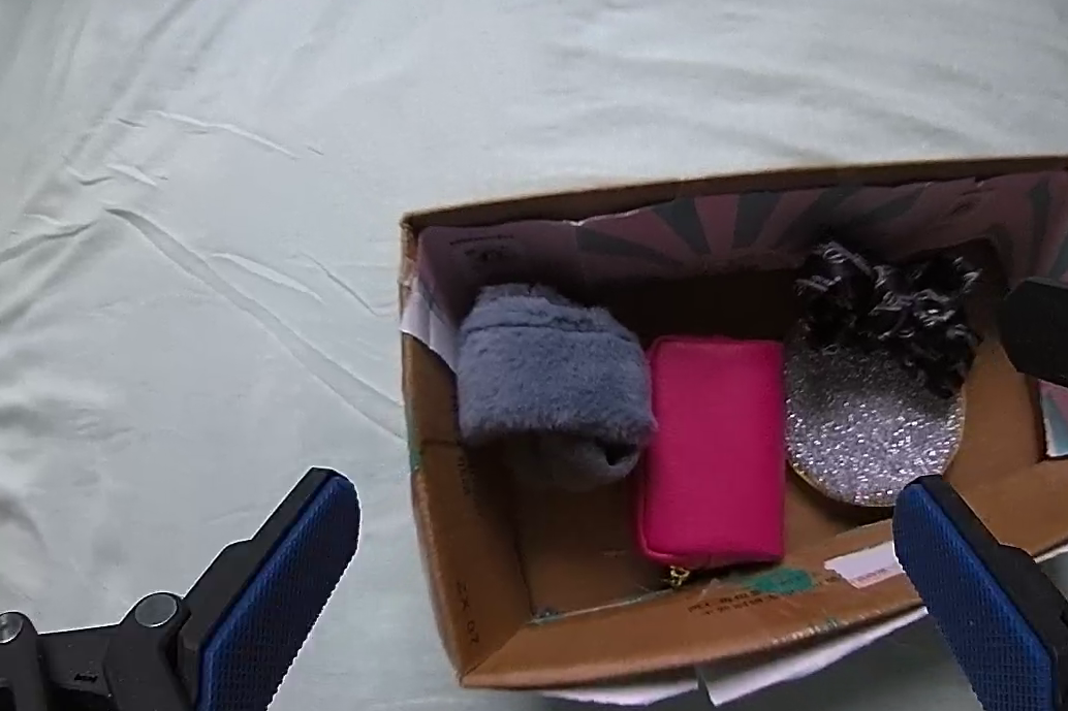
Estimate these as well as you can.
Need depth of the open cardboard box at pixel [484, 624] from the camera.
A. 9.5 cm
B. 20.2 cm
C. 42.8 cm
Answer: B.
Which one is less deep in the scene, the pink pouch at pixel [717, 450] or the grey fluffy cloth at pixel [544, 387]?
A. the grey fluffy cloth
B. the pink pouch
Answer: A.
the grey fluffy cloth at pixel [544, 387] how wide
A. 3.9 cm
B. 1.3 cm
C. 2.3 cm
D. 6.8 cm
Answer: D.
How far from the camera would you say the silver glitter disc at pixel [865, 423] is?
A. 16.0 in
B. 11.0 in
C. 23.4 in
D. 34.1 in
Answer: B.
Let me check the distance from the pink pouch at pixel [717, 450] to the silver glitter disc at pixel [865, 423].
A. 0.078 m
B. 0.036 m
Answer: A.
